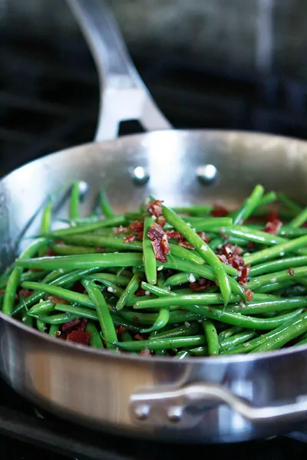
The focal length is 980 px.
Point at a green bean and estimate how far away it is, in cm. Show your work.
Pixel: (217, 313)
Endpoints: (137, 302), (294, 316)
Apparent size = √((294 − 137)² + (316 − 302)²) = 158 px
Real size ≈ 10.7 cm
Depth = focal length × real size ÷ apparent size = 980 × 10.7 ÷ 158 = 66.4 cm
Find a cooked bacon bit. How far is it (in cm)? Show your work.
Pixel: (159, 241)
Endpoints: (153, 222), (164, 261)
Apparent size = √((164 − 153)² + (261 − 222)²) = 41 px
Real size ≈ 2.9 cm
Depth = focal length × real size ÷ apparent size = 980 × 2.9 ÷ 41 = 69.3 cm
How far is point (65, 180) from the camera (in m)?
0.856
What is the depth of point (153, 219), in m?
0.732
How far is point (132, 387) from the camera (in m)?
0.585
